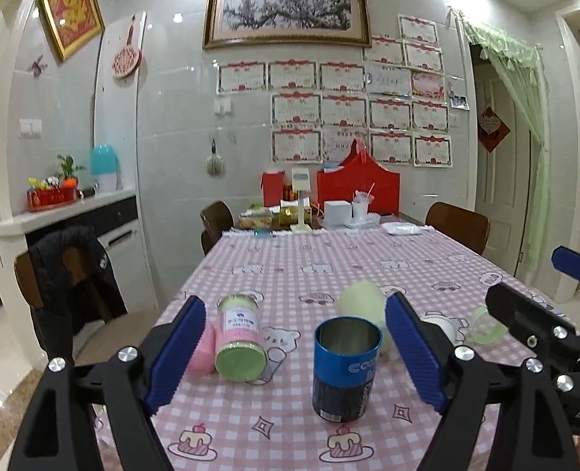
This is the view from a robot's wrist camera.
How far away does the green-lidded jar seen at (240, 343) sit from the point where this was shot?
about 0.307 meters
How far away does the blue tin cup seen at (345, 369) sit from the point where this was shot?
about 0.219 meters
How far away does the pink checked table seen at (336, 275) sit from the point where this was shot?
about 0.641 meters
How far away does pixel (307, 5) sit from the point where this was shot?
about 1.169 meters
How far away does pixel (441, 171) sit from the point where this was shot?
about 1.462 meters
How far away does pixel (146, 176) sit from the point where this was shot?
about 1.454 meters
